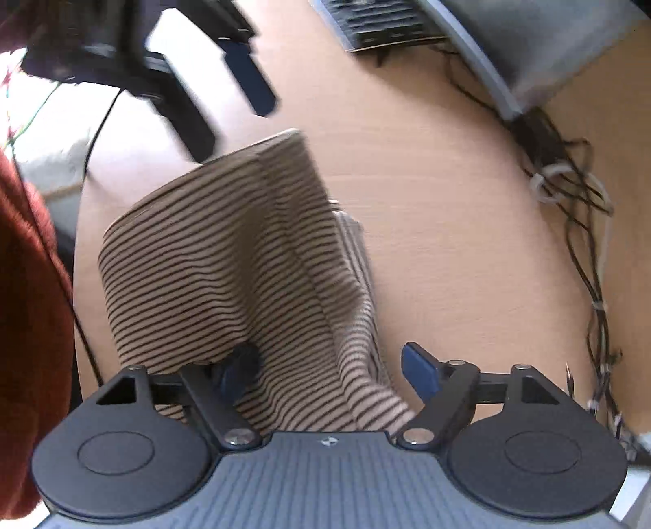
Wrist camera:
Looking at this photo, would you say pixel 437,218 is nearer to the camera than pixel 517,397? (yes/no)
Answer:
No
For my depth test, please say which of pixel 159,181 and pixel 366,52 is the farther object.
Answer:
Pixel 366,52
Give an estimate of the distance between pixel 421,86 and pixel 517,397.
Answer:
~13.5 inches
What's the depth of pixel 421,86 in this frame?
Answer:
~11.3 inches
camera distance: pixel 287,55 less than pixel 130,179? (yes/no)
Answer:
No
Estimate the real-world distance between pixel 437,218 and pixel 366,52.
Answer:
~8.9 inches
